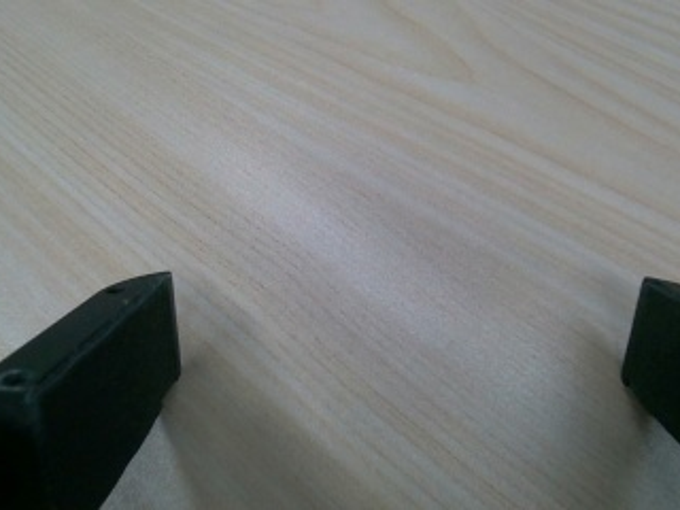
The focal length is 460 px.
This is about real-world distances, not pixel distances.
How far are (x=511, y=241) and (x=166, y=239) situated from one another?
0.083 metres

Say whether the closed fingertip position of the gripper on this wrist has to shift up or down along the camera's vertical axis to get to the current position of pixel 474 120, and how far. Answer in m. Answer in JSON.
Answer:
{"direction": "up", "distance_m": 0.044}

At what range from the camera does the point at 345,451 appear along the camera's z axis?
9.1 cm

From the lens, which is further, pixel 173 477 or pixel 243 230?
pixel 243 230

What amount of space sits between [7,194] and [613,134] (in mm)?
162

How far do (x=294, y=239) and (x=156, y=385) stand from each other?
4.9 centimetres

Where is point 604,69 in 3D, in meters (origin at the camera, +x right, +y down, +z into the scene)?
(0.080, -0.056, 0.137)

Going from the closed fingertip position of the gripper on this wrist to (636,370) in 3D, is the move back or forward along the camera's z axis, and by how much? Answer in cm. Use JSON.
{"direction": "back", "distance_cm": 2.4}

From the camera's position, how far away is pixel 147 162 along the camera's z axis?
124 millimetres

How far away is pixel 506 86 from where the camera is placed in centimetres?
13.4

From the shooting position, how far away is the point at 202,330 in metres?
0.103

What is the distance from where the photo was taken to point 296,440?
0.092 metres

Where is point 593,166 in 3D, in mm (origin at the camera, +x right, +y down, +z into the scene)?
(68, -23, 120)

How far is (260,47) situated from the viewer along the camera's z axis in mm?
144

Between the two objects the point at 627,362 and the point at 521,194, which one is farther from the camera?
the point at 521,194

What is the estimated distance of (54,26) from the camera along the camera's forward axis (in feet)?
0.494

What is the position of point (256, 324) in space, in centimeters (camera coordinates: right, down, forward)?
(-1.9, 1.5, 10.3)

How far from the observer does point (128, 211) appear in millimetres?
117

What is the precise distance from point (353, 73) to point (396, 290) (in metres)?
0.071

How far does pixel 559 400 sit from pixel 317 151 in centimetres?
8.3

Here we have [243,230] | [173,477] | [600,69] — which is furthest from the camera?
[600,69]

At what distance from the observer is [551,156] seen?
12.2 centimetres

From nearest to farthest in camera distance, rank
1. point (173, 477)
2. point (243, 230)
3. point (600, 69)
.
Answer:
point (173, 477) < point (243, 230) < point (600, 69)

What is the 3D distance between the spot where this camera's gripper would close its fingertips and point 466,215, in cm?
2.5

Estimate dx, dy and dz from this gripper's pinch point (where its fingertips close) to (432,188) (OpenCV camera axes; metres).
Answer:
(0.012, -0.024, 0.006)

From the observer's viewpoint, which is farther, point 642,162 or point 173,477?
point 642,162

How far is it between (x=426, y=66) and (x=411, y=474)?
0.367 feet
